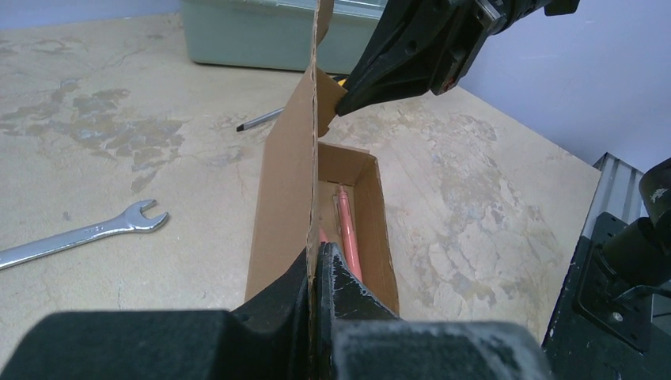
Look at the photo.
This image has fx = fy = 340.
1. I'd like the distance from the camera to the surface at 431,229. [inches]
14.8
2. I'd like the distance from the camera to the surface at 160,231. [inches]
11.6
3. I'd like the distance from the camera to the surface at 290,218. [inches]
7.3
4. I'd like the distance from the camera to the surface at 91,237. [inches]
10.7
